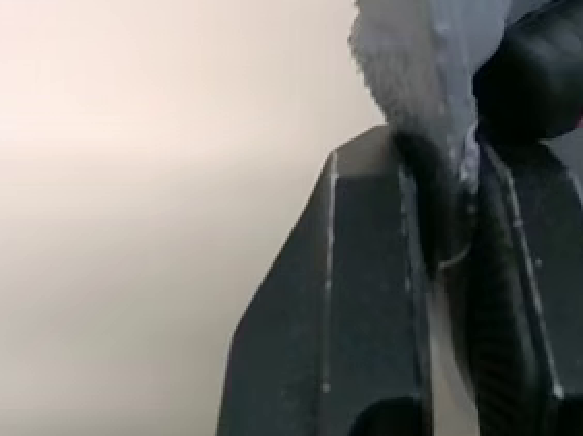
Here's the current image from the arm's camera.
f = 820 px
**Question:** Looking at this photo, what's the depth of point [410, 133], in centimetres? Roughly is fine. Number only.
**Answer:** 8

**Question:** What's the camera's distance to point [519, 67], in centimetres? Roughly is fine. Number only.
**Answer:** 8

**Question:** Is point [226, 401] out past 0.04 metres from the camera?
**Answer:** yes

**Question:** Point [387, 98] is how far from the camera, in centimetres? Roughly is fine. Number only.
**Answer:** 8

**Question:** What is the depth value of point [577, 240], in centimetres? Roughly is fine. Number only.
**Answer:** 7

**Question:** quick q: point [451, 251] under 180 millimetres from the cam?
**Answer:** yes

